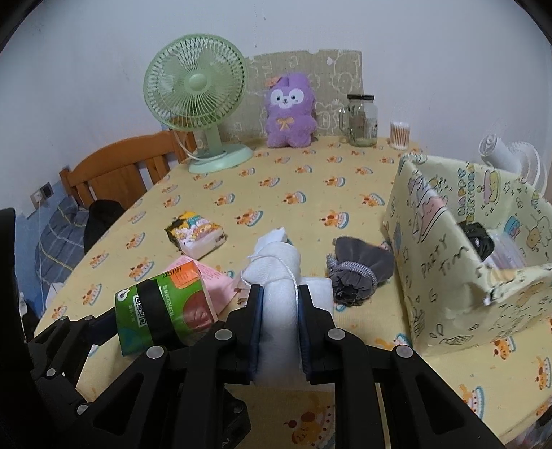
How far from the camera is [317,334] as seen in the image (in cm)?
7.6

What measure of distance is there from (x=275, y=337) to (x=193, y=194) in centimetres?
37.6

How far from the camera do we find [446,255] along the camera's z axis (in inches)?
3.80

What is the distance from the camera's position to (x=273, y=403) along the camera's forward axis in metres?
0.12

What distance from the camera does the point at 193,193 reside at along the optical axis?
1.357 ft

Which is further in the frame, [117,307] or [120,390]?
[117,307]

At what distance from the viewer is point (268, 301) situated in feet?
0.34

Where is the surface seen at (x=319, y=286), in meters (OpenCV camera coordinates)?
(0.025, 0.035, 0.121)

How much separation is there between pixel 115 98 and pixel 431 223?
102.3cm

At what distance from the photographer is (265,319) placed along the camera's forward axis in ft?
0.31

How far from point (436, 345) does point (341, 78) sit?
67.4 cm

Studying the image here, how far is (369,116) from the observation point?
482 millimetres

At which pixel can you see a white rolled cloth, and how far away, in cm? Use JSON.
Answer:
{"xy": [276, 276], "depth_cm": 11.2}

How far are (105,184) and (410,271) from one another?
1.19 meters

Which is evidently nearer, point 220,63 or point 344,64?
point 220,63

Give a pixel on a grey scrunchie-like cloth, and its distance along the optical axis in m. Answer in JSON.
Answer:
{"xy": [359, 272], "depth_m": 0.157}

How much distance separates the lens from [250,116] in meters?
0.65

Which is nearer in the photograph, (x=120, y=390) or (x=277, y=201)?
(x=120, y=390)

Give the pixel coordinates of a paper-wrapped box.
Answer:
[475,262]

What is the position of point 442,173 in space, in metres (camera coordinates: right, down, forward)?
(0.170, -0.054, 0.176)
